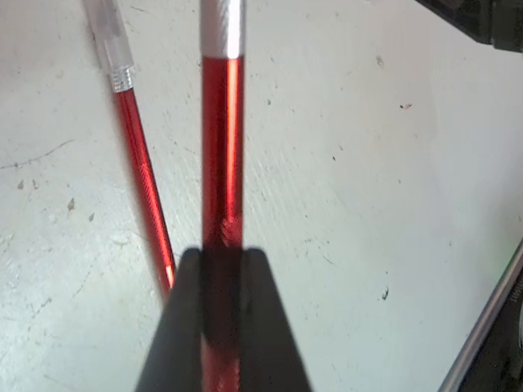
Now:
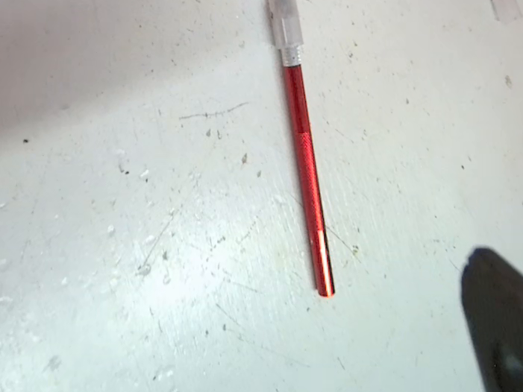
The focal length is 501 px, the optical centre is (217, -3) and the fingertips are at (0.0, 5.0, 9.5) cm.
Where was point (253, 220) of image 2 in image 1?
[87, 270]
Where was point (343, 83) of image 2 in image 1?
[192, 96]
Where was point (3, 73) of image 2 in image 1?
out of view
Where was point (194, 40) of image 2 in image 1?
out of view
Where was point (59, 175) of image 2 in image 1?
out of view
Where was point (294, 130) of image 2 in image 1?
[131, 161]
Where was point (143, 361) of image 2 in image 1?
out of view
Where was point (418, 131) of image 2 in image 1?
[282, 131]
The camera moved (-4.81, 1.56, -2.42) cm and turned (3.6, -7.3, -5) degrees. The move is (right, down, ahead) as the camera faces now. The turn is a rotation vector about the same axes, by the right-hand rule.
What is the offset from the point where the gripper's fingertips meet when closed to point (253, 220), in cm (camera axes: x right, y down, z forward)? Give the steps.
In image 1: (87, 270)
Lens distortion: small
With the camera's turn undone = (87, 270) rotated by (-3.6, 7.3, 5) degrees = (125, 294)
Disparity in x = 125 - 253 = -128 px
Pixels from centre = 125 - 217 = -92 px
Depth = (focal length * move right - pixels from centre * move ahead) / disparity = (501 * (-4.81) - (-92) * (-2.42)) / (-128) = (-2409.81 - 222.64) / (-128) = -2632.45 / (-128) = 20.6 cm
Right of the camera ~ 1.5 cm
Down from the camera ~ 8.6 cm
From the fingertips = (right, down, depth) - fingertips = (1.5, 8.6, 20.6) - (0.0, 5.0, 9.5) = (1.5, 3.6, 11.1) cm
Between the fingers? no
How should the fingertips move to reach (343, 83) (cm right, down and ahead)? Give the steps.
In image 1: (192, 96)
Lens distortion: small
With the camera's turn undone = (192, 96) rotated by (-3.6, 7.3, 5) degrees = (246, 129)
Disparity in x = 246 - 343 = -97 px
Pixels from centre = 246 - 217 = 29 px
Depth = (focal length * move right - pixels from centre * move ahead) / disparity = (501 * (-4.81) - 29 * (-2.42)) / (-97) = (-2409.81 - (-70.18)) / (-97) = -2339.63 / (-97) = 24.1 cm
Right of the camera ~ 6.1 cm
Down from the camera ~ 3.9 cm
From the fingertips = (right, down, depth) - fingertips = (6.1, 3.9, 24.1) - (0.0, 5.0, 9.5) = (6.1, -1.1, 14.6) cm
Between the fingers? no
